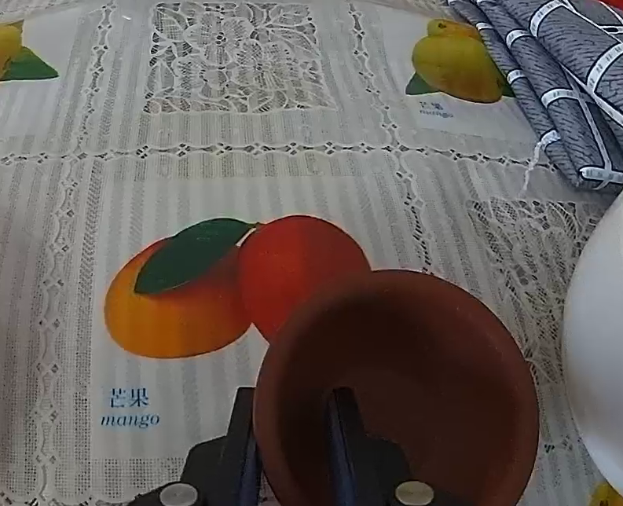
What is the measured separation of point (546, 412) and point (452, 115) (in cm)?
13.4

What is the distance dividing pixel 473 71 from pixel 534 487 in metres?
0.198

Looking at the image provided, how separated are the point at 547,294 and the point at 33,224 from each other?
186 millimetres

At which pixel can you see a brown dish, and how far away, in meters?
[418, 364], 0.122 meters

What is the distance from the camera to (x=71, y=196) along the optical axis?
153mm

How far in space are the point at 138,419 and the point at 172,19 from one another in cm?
18.7

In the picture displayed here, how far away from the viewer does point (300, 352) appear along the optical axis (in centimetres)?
11.0

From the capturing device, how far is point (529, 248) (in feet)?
0.580

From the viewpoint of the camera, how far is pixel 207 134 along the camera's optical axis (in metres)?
0.177

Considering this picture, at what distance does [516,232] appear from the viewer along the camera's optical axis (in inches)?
7.07

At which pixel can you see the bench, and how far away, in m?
(221, 128), 0.180 m

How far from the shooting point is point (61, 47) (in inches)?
7.53

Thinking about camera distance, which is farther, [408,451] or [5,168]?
[5,168]

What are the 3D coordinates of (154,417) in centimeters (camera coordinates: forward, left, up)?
(12.2, 4.3, -4.5)

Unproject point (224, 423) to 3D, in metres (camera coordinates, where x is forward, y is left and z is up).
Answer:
(0.124, 0.024, -0.046)

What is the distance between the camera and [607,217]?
0.124 m

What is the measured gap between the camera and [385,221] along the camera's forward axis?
169 millimetres

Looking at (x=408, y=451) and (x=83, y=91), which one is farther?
(x=83, y=91)
